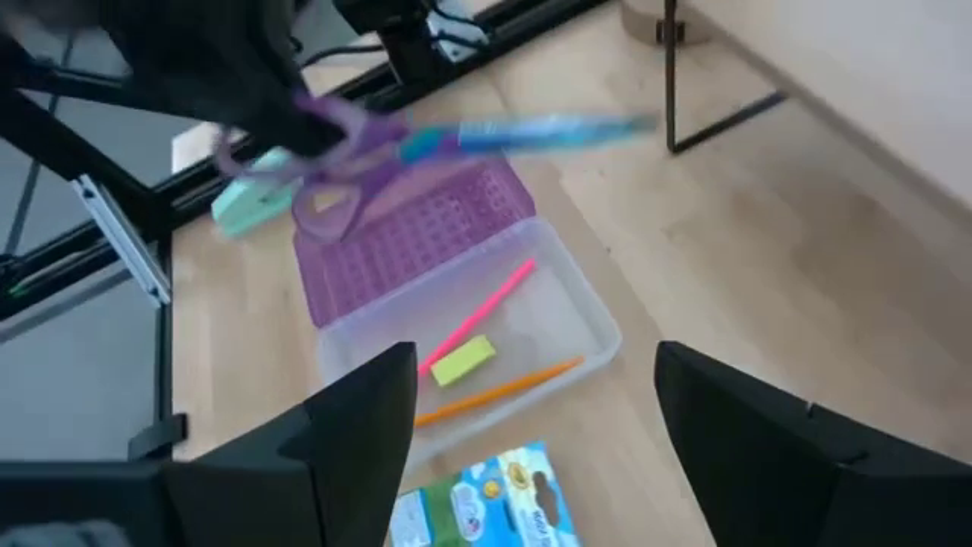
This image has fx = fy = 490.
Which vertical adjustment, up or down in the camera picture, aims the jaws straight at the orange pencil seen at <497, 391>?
down
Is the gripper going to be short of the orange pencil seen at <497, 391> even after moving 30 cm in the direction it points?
nope
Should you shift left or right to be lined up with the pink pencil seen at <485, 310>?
left
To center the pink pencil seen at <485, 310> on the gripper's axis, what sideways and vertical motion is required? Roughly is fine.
1 cm to the left / 11 cm down
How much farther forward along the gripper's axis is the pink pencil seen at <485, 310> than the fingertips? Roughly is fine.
~27 cm
